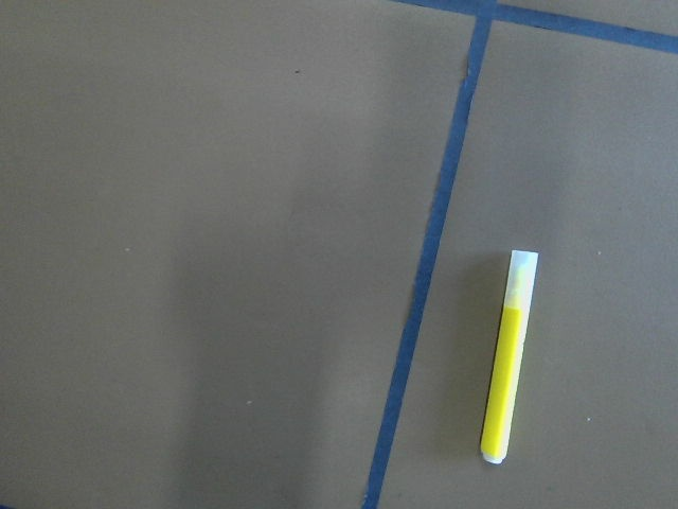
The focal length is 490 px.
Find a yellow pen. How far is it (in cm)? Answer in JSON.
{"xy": [523, 260], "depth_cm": 30.4}
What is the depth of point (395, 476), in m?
0.319
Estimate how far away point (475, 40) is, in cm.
30.8
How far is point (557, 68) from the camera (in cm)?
30.5
